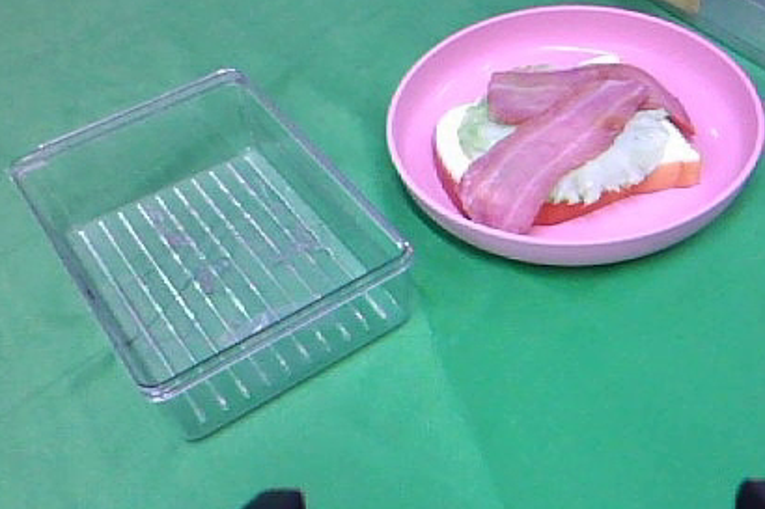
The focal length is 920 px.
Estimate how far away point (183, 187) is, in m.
0.535
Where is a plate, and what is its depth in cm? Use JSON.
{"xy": [553, 36], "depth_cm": 58.5}
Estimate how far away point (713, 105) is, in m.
0.545
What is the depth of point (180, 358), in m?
0.452
